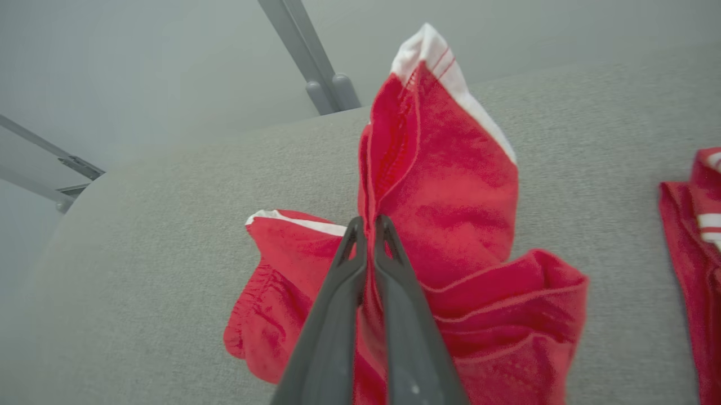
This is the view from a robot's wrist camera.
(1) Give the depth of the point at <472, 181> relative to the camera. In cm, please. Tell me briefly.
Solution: 14.4 cm or so.
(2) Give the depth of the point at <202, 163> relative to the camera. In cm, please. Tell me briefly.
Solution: 37.6 cm or so.
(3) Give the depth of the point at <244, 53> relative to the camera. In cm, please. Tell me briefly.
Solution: 57.5 cm or so.
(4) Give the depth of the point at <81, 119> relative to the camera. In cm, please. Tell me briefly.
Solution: 79.3 cm or so.
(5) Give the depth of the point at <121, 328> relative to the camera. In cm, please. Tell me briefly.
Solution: 27.1 cm or so.
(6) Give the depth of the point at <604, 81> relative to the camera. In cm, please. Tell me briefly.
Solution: 25.4 cm or so.
